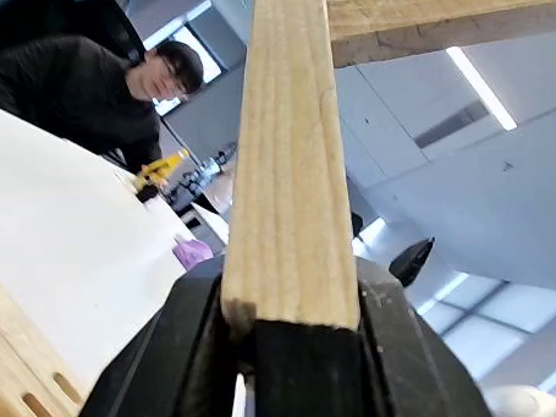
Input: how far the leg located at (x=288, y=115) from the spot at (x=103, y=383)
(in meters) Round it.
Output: 0.07 m
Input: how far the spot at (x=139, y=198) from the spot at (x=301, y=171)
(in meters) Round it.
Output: 1.12 m
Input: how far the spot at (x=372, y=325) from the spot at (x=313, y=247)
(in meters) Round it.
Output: 0.02 m
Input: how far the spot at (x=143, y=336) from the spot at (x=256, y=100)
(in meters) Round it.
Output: 0.06 m
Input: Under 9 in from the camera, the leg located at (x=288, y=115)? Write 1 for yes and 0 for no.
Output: 1
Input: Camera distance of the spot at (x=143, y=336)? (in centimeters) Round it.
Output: 7 cm
